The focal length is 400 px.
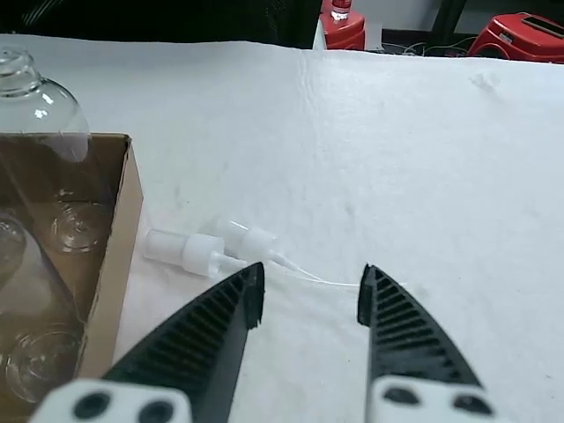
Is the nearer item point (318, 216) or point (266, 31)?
point (318, 216)

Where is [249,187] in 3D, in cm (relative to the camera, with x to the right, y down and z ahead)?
(-3.0, -1.9, 30.2)

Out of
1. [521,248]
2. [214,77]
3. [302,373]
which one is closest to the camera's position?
[302,373]

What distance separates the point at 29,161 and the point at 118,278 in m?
0.075

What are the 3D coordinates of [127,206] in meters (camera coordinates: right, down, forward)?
(-0.096, -0.003, 0.237)

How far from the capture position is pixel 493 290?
0.260 metres

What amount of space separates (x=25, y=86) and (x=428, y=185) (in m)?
0.274

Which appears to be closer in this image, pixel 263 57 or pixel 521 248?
pixel 521 248

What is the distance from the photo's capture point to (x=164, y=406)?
7.5 centimetres

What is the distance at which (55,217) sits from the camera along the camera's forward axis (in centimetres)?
25.2

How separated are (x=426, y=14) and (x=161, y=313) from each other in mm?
2130

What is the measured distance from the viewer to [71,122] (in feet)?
0.639

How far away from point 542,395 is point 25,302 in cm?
28.3

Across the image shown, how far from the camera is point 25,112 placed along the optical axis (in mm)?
184

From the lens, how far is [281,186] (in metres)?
0.306

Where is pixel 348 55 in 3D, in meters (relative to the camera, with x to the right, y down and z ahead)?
(0.067, -0.177, 0.452)

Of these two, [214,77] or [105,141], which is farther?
[214,77]

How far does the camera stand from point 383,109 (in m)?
0.389

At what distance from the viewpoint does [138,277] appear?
24.4cm

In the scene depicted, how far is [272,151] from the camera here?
0.333 metres

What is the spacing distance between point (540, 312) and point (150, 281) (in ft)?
0.803

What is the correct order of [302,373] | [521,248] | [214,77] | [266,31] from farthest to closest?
[266,31], [214,77], [521,248], [302,373]

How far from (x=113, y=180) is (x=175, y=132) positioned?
92mm
